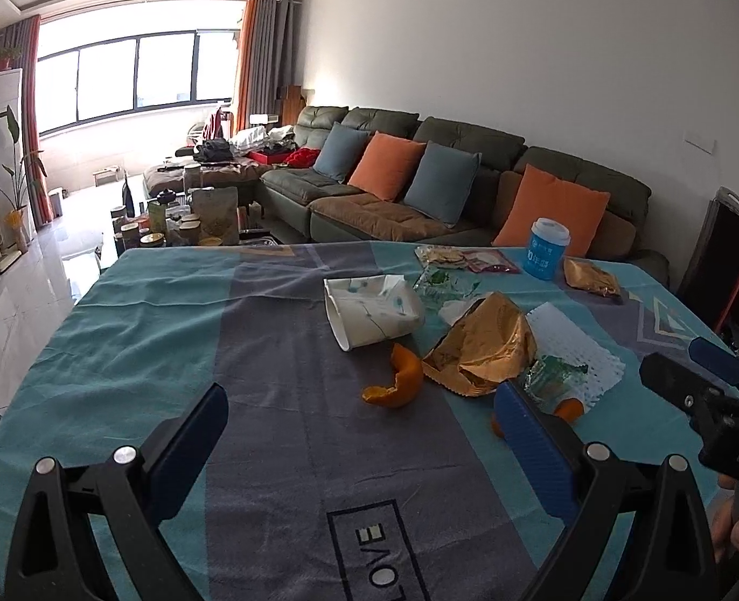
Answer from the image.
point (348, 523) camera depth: 15.0 cm
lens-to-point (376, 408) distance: 22.4 cm
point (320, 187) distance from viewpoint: 195.2 cm
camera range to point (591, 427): 21.3 cm
